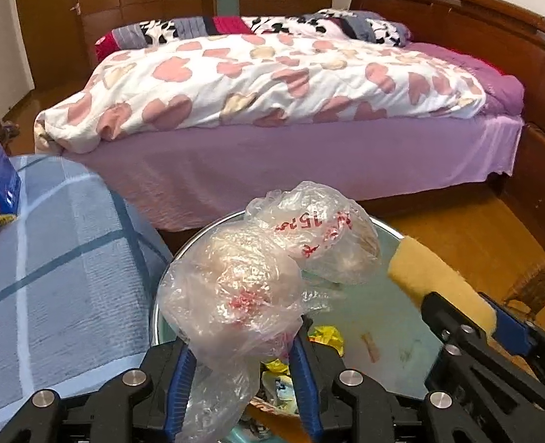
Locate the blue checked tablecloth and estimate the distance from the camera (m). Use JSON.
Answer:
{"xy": [6, 316], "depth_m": 0.156}

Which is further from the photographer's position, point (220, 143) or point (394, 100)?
point (394, 100)

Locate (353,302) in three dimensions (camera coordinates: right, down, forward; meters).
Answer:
(0.089, 0.086, 0.318)

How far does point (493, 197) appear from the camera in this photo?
54.61 inches

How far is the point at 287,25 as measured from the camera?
140.8cm

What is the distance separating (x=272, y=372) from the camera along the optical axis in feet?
0.959

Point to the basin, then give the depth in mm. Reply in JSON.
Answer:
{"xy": [404, 310], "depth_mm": 253}

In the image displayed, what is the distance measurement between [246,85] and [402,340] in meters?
0.642

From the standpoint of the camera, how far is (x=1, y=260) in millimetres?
196

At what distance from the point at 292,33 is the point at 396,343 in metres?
1.594

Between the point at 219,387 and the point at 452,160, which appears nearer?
the point at 219,387

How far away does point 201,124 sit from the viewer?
68.6 cm

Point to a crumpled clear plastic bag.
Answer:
(240,295)

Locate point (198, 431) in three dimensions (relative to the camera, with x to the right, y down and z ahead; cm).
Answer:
(-2.7, 8.1, 9.6)

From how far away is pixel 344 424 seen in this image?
6.1cm

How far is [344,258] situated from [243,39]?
126.7cm

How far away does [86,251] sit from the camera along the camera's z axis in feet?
0.668

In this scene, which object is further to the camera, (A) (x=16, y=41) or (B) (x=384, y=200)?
(A) (x=16, y=41)

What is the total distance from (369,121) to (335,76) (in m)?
0.169

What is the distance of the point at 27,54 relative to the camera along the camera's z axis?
2417 millimetres
